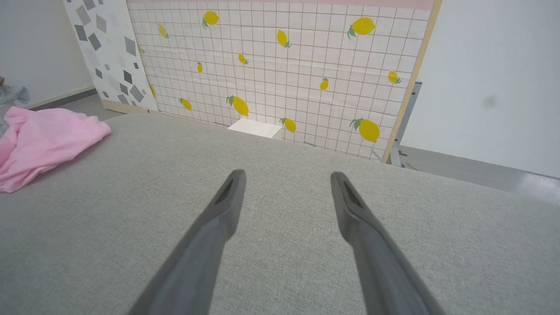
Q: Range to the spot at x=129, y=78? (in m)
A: It's roughly 1.225 m from the lens.
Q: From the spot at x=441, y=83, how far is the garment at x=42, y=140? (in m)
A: That's roughly 1.156 m.
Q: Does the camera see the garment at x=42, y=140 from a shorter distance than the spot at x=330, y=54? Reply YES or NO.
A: YES
